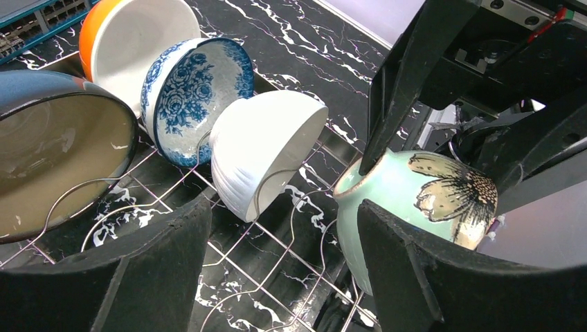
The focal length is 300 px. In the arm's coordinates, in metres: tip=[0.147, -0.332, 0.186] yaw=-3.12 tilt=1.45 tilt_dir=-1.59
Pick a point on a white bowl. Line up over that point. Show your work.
White bowl: pixel (270, 124)
Where the gripper would land: (235, 278)
Error right in the picture ~ -0.002 m
Error up in the picture ~ 0.073 m
Picture right, in the arm's axes = (cos(yaw), sin(yaw)) = (cos(-3.12), sin(-3.12)) = (-1.000, -0.022)
Picture up, in the arm's axes = (-sin(yaw), cos(yaw)) = (0.022, -1.000)
Move = error right * picture right + error up * picture up = -0.002 * (-1.000, -0.022) + 0.073 * (0.022, -1.000) = (0.004, -0.073) m
Target = tip + move = (0.147, -0.332) + (0.004, -0.073) = (0.151, -0.405) m
Distance to move = sqrt(0.004**2 + (-0.073)**2) = 0.073 m
Lined up before the move (within 0.02 m)? 0.073 >= 0.02, so no
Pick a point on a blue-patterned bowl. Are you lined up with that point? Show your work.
Blue-patterned bowl: pixel (199, 79)
Where the gripper would land: (235, 278)
Error right in the picture ~ -0.062 m
Error up in the picture ~ 0.160 m
Picture right, in the arm's axes = (cos(yaw), sin(yaw)) = (cos(-3.12), sin(-3.12)) = (-1.000, -0.022)
Picture up, in the arm's axes = (-sin(yaw), cos(yaw)) = (0.022, -1.000)
Move = error right * picture right + error up * picture up = -0.062 * (-1.000, -0.022) + 0.160 * (0.022, -1.000) = (0.066, -0.159) m
Target = tip + move = (0.147, -0.332) + (0.066, -0.159) = (0.213, -0.491) m
Distance to move = sqrt(0.066**2 + (-0.159)**2) = 0.172 m
Lined up (within 0.02 m)? 0.172 >= 0.02, so no
